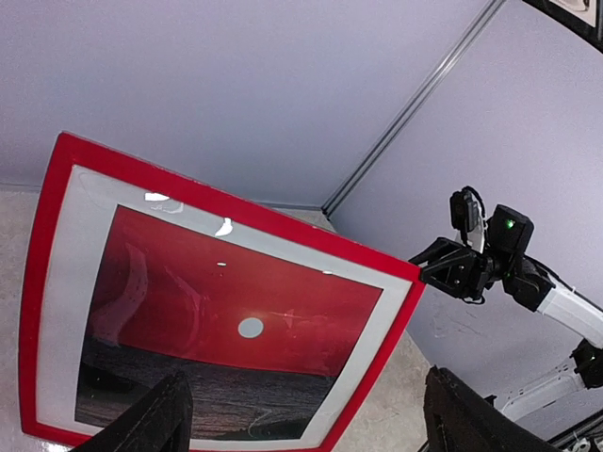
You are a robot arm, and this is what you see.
[request] dist pixel (568,309) to pixel (317,313) (centimetres)?
[reply] Approx. 42.8 centimeters
[request] Now find how far pixel (518,47) is from pixel (290,406). Use centimetres.
[reply] Approx. 100.1 centimeters
[request] Can you tell how far pixel (568,309) is from the camera (centimetres)?
[reply] Approx. 41.1 centimeters
[request] distance camera pixel (290,406)
Use centimetres.
[reply] Approx. 36.0 centimeters
[request] camera to pixel (215,40) distance pls
Use centimetres.
[reply] Approx. 50.3 centimeters
[request] pixel (577,262) further than 30 centimeters from cam
[reply] Yes
[request] Nearer to camera: pixel (518,47), or pixel (317,313)?
[reply] Pixel (317,313)
[request] Tell me how far into the scene pixel (431,360) sits, measured from the camera. Use centimetres.
[reply] Approx. 87.2 centimeters
